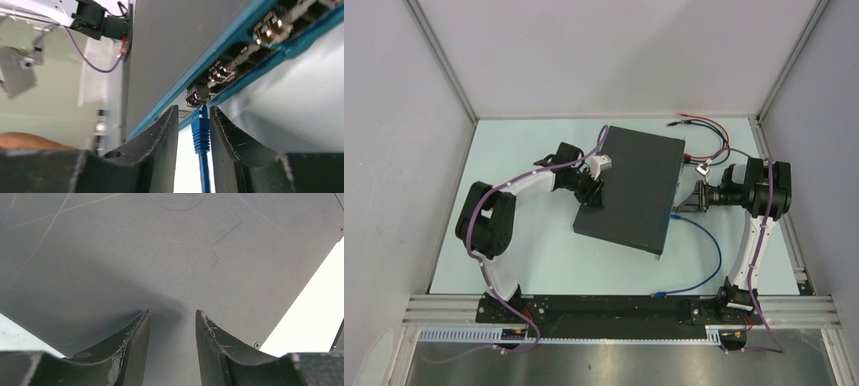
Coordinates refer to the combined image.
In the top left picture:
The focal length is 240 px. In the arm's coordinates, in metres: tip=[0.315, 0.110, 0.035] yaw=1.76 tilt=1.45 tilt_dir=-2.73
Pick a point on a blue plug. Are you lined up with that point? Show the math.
Blue plug: at (200, 132)
Where the gripper would land if lowered straight down: (197, 112)
Offset right in the picture ≈ -0.001 m
Offset up in the picture ≈ -0.012 m
Picture right, in the arm's axes = (cos(yaw), sin(yaw)) = (cos(1.76), sin(1.76)) = (-0.188, 0.982)
Picture up, in the arm's axes = (-sin(yaw), cos(yaw)) = (-0.982, -0.188)
Move = offset right * picture right + offset up * picture up = -0.001 * (-0.188, 0.982) + (-0.012) * (-0.982, -0.188) = (0.012, 0.001) m
Target = tip + move = (0.315, 0.110) + (0.012, 0.001) = (0.327, 0.111) m
Distance to move = sqrt(0.012^2 + 0.001^2) = 0.012 m
Lined up (within 0.02 m)? 0.012 < 0.02, so yes
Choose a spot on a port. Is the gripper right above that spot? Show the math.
Port: at (198, 95)
Where the gripper would land if lowered straight down: (197, 112)
Offset right in the picture ≈ 0.014 m
Offset up in the picture ≈ 0.004 m
Picture right, in the arm's axes = (cos(yaw), sin(yaw)) = (cos(1.76), sin(1.76)) = (-0.188, 0.982)
Picture up, in the arm's axes = (-sin(yaw), cos(yaw)) = (-0.982, -0.188)
Move = offset right * picture right + offset up * picture up = 0.014 * (-0.188, 0.982) + 0.004 * (-0.982, -0.188) = (-0.007, 0.013) m
Target = tip + move = (0.315, 0.110) + (-0.007, 0.013) = (0.308, 0.123) m
Distance to move = sqrt((-0.007)^2 + 0.013^2) = 0.015 m
Lined up (within 0.02 m)? 0.015 < 0.02, so yes
